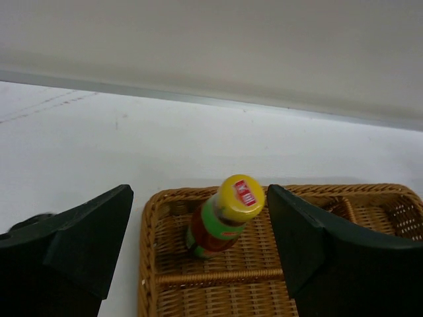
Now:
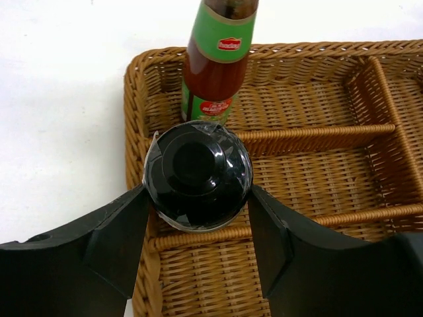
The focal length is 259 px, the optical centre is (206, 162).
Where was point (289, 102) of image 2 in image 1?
hidden
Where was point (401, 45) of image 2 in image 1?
[368, 188]
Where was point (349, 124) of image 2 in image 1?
hidden
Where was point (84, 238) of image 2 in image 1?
on the gripper
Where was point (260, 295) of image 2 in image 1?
on the gripper
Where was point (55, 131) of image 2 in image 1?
hidden
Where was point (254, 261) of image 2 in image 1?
on the gripper
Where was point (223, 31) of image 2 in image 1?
[227, 228]
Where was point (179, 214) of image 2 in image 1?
moved
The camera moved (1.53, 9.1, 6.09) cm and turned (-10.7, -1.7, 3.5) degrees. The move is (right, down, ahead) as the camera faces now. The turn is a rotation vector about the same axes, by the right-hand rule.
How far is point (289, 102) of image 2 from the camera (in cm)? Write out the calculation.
In image 1: hidden, so can't triangulate
Estimated depth ≈ 32.1 cm
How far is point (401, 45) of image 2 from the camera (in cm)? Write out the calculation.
In image 1: (368, 188)
Lens distortion: small
Without the rotation = (368, 188) rotated by (10.7, 1.7, -3.5) degrees = (379, 129)
Shift in y = 129 - 45 = 84 px
Pixels from centre = 129 - 162 = -33 px
Depth = (focal length · move down - pixels from centre · move ahead) / shift = (259 · 9.1 - (-33) · 6.09) / 84 = (2356.9 - (-200.97)) / 84 = 2557.87 / 84 = 30.5 cm
